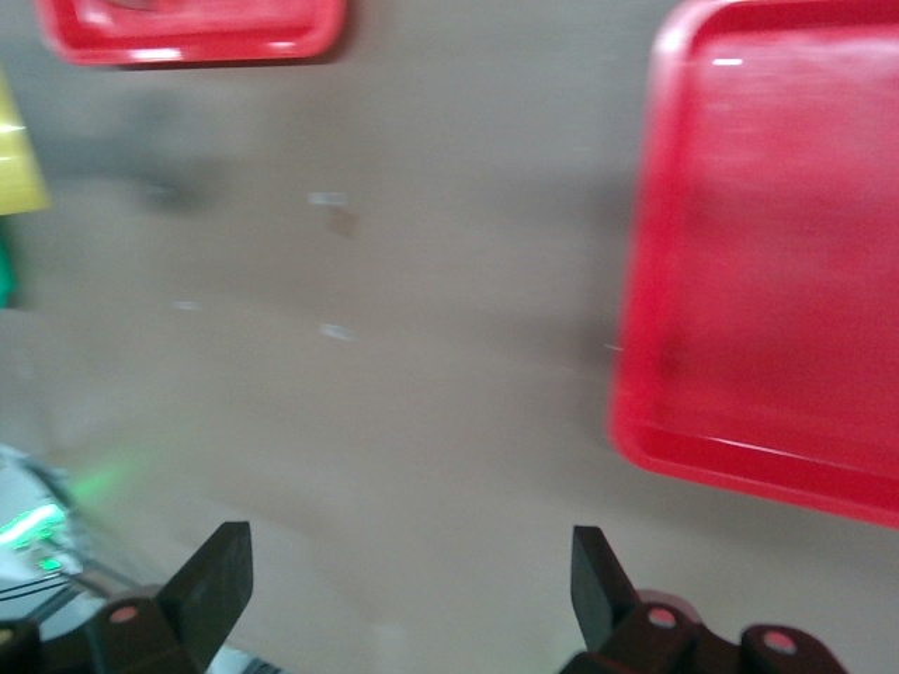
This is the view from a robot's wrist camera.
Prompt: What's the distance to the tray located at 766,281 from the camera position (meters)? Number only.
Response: 0.371

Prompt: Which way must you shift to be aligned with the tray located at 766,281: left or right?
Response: right

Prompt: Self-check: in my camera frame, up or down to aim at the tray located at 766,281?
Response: up

